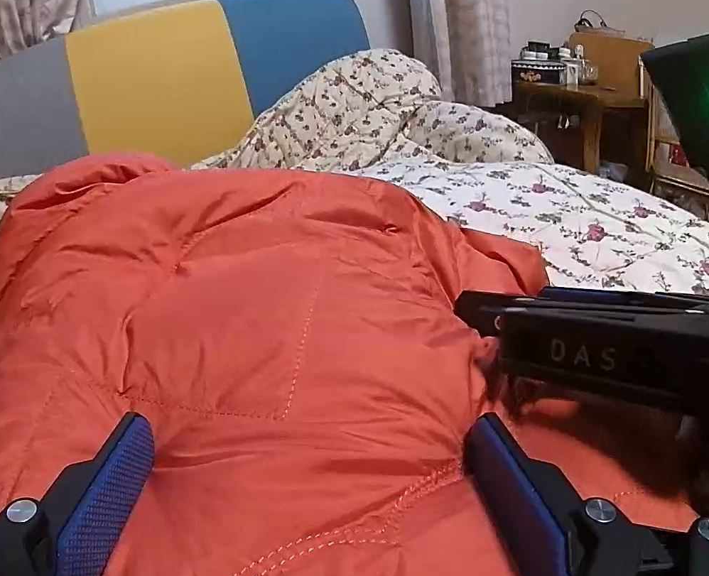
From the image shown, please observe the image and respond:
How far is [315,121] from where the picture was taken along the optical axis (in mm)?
1017

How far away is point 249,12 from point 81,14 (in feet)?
1.565

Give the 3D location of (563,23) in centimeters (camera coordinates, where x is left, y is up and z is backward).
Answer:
(-107.6, 132.9, -171.2)

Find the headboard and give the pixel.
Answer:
(144, 82)

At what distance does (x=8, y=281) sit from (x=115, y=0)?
1294 mm

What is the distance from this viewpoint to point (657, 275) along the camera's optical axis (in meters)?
0.284

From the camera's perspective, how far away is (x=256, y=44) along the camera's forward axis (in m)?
0.932

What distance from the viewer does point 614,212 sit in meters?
0.402

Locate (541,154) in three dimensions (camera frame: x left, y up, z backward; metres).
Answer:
(-0.390, 0.276, -0.813)

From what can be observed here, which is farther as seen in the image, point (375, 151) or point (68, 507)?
point (375, 151)

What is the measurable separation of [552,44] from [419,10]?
943 mm

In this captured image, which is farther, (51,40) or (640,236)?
(51,40)

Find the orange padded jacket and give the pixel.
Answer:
(258, 373)

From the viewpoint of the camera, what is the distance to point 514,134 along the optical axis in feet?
2.764

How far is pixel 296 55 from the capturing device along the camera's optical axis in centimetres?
98.8

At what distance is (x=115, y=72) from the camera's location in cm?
78.1

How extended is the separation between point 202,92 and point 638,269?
0.926 meters

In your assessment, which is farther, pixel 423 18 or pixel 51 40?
pixel 423 18

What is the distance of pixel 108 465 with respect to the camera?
3.18 inches
